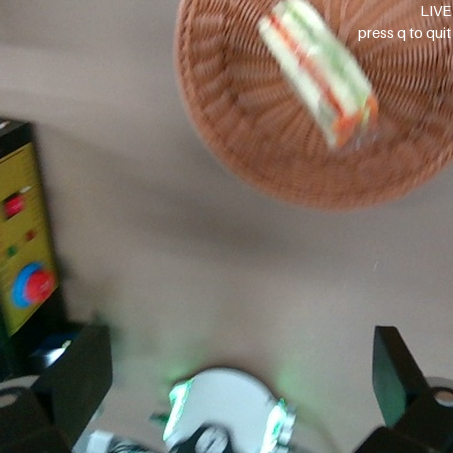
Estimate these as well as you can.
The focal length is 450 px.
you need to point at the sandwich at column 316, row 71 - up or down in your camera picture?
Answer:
Up, in the camera frame.
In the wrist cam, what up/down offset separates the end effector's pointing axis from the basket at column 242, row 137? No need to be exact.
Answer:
Shift 6 cm up to line up.
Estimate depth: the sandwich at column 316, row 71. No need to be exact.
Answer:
Looks like 37 cm.
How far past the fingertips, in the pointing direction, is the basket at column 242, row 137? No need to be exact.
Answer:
Roughly 33 cm ahead of the tips.
